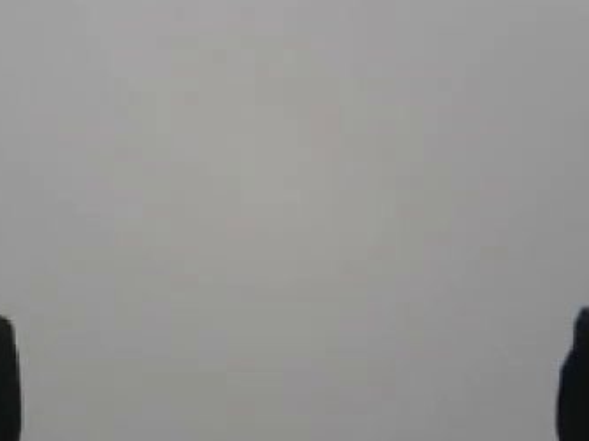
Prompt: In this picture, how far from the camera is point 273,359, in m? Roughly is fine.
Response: Roughly 0.35 metres.

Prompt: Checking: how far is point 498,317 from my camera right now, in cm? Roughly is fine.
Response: Roughly 32 centimetres.

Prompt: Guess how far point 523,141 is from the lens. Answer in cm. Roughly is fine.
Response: Roughly 33 centimetres.

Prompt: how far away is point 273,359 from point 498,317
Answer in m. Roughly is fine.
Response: Roughly 0.09 metres.

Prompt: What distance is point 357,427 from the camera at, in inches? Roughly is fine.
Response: Roughly 13 inches.

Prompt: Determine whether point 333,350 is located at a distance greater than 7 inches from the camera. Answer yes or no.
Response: Yes.

